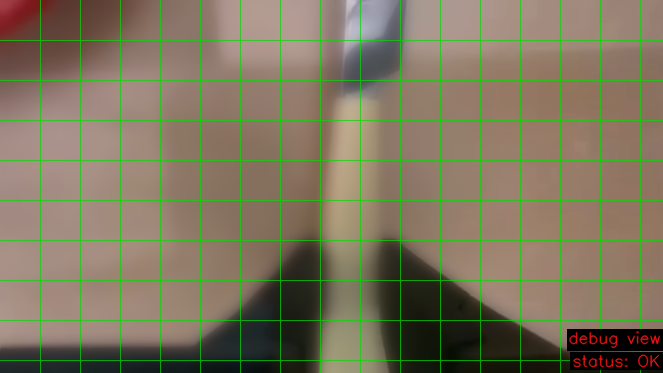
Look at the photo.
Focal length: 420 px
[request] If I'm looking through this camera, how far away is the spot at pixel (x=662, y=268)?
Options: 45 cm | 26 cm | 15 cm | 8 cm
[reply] 15 cm
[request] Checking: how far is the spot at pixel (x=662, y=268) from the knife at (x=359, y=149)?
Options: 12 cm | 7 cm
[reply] 12 cm
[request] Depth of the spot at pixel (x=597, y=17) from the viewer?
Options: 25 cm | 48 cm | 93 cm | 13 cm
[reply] 13 cm
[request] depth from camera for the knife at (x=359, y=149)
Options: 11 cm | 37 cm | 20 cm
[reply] 11 cm
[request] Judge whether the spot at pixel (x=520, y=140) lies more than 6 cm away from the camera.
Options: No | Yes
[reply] Yes
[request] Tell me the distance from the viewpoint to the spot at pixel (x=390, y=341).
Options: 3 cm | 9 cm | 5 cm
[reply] 9 cm
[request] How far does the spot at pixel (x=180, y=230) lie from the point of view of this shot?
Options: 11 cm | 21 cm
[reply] 11 cm
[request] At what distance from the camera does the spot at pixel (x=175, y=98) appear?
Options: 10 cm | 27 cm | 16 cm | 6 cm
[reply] 10 cm
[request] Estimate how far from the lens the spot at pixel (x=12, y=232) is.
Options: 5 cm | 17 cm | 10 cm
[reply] 10 cm
